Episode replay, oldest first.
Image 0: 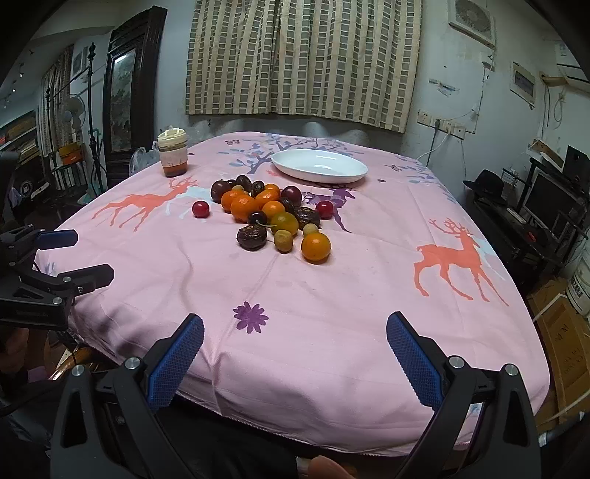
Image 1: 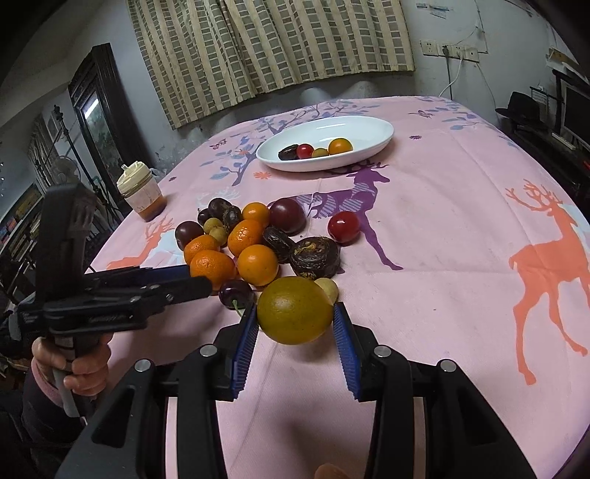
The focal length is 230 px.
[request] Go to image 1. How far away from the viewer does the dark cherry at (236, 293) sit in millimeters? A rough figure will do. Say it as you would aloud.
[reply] one hundred eighty-two millimetres
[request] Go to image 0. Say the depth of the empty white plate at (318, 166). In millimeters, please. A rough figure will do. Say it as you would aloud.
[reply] six hundred nineteen millimetres
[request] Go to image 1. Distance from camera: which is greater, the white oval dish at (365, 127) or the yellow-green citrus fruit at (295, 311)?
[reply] the white oval dish
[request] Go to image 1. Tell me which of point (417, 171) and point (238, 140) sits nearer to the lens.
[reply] point (417, 171)
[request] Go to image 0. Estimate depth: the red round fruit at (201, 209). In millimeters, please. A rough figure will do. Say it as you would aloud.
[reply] three hundred fifty-two millimetres
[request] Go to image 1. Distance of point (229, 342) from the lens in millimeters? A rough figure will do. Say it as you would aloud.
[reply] eighty-three millimetres
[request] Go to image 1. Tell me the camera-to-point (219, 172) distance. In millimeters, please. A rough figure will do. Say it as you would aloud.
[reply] four hundred sixty-eight millimetres
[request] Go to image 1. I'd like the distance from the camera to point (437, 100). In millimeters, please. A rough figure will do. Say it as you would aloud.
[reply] five hundred three millimetres
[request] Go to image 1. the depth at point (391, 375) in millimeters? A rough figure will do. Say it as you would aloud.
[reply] sixty-one millimetres
